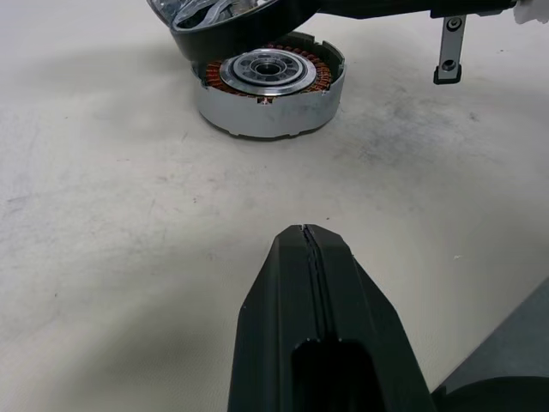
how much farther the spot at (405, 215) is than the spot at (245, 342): 96 millimeters
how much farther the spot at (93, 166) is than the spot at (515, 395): 67 millimeters
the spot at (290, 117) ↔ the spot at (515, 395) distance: 150 millimeters
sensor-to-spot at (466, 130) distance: 208 millimeters
